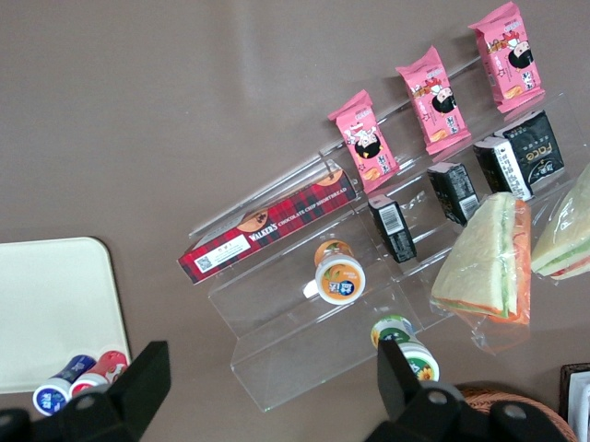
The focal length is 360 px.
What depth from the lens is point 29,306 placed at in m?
0.59

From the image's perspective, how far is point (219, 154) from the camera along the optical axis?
0.53 m

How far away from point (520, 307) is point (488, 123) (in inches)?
11.95

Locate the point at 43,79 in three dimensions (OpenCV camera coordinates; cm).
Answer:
(-37.4, -20.9, 51.6)

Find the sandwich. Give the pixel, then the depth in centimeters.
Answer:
(488, 263), 33.3 centimeters

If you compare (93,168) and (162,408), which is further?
(162,408)

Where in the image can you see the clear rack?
(360, 304)

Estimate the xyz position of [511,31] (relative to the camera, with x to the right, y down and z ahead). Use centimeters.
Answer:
(26.0, -23.3, 43.0)

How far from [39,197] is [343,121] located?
1.588 ft

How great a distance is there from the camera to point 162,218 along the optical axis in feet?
1.82

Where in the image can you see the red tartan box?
[267,230]

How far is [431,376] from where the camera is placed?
0.35 metres

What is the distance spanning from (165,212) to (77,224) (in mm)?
145

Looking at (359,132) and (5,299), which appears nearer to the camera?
(359,132)

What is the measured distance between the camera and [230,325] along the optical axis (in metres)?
0.58

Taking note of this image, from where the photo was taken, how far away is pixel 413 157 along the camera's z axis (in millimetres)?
526

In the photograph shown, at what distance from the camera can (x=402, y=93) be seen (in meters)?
0.51

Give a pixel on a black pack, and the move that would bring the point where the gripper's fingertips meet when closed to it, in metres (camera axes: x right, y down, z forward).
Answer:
(526, 151), offset (0.273, -0.134, 0.251)

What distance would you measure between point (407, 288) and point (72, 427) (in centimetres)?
47.6

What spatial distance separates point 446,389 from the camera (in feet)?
0.32

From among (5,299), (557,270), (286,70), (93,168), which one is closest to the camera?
(557,270)
